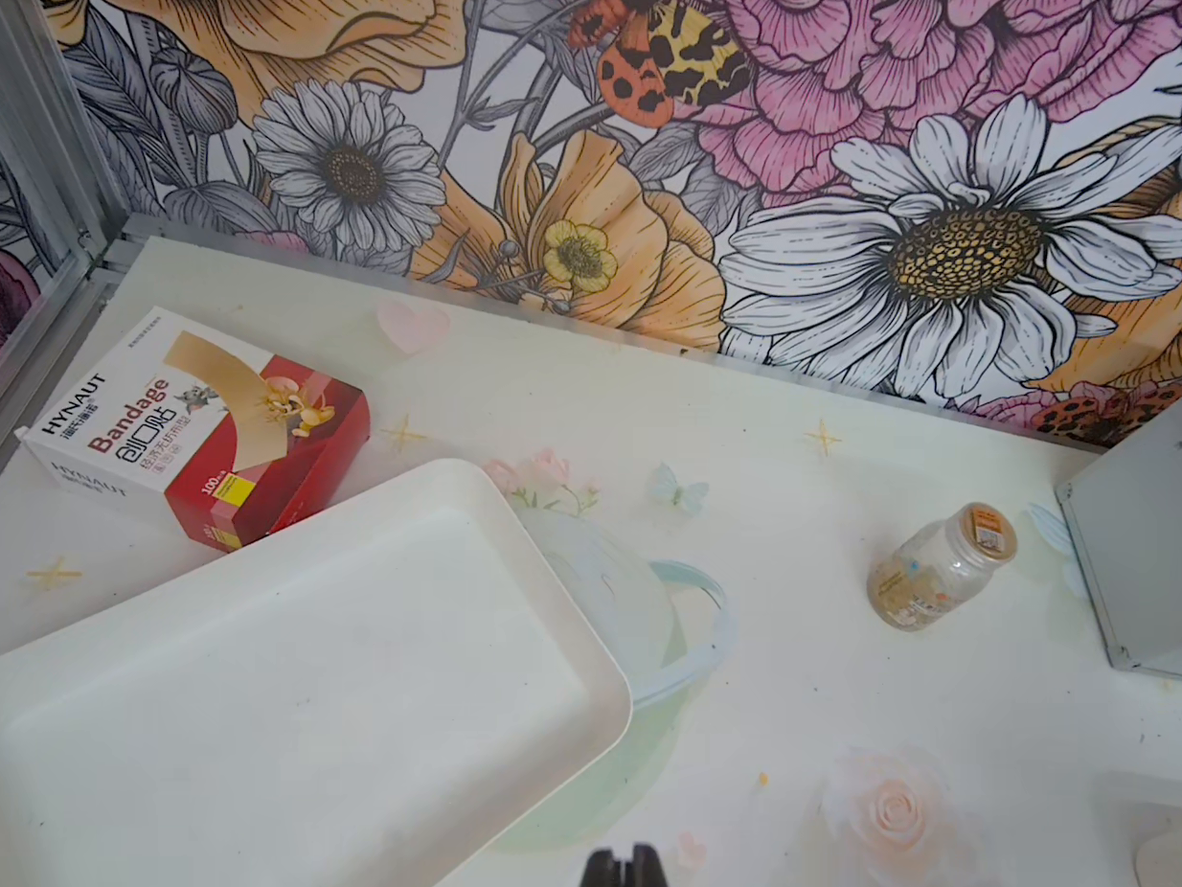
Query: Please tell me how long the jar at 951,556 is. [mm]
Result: 103 mm
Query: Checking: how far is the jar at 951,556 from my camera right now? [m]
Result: 0.404 m
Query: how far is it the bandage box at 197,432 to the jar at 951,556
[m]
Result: 0.445 m
